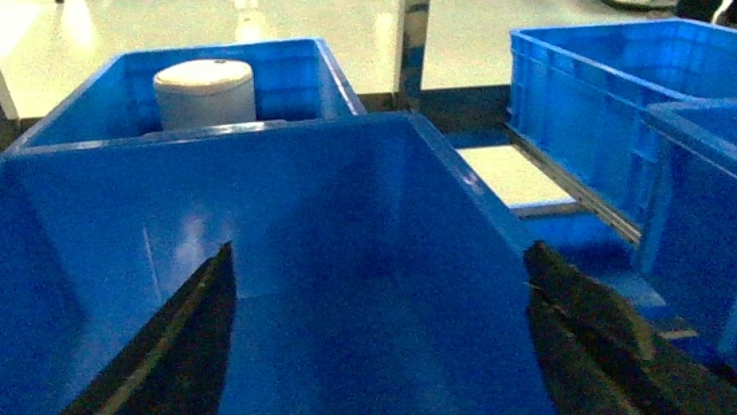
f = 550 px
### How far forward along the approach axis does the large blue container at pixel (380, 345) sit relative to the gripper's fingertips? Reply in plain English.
Looking down the gripper's axis, the fingertips are behind the large blue container at pixel (380, 345) by 9.3 inches.

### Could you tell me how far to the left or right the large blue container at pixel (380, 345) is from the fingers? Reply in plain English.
The sideways correction needed to align the end effector with the large blue container at pixel (380, 345) is 1.4 inches right.

